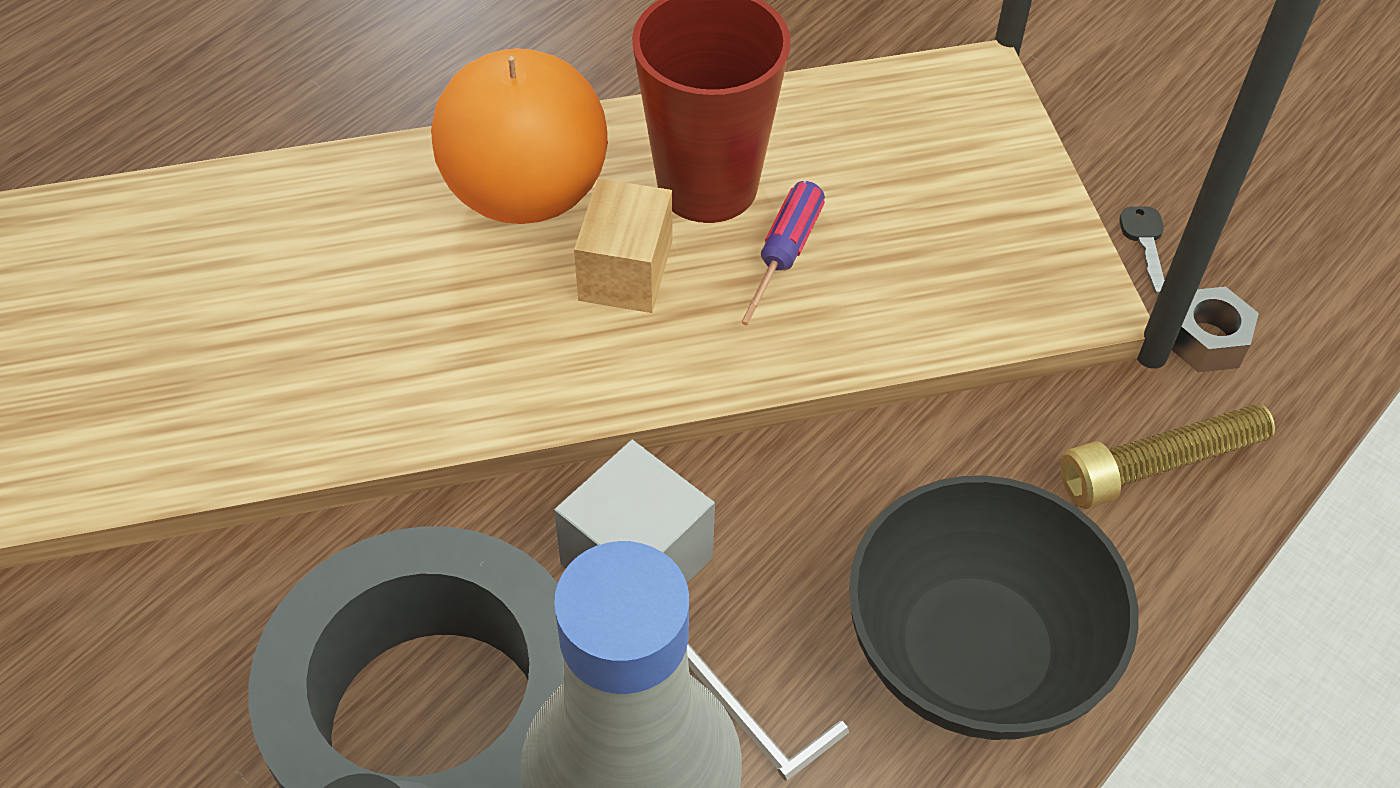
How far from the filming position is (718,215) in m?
0.698

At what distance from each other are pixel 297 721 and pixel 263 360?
18.5 cm

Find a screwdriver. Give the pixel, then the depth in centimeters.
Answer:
(788,234), 67.8 centimeters

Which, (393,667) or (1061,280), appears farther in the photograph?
(1061,280)

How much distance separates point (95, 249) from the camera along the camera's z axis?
68.8 centimetres

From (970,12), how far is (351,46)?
31.7cm

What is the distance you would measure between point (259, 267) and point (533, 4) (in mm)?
219

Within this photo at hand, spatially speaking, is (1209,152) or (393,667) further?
(1209,152)

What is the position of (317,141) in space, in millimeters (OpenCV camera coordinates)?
(-183, -121, 748)

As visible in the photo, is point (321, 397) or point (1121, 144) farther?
point (1121, 144)

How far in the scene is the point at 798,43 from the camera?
0.793m

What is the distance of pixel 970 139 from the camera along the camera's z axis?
735mm

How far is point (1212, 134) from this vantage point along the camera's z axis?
0.759 meters

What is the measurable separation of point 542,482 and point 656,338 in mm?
80

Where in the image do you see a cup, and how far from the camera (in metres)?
(707, 124), 0.642 metres

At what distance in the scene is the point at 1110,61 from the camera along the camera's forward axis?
0.788 meters

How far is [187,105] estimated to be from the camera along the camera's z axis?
0.761 metres

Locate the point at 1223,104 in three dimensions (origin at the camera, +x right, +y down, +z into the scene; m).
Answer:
(0.258, -0.143, 0.771)

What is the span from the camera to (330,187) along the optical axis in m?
0.712
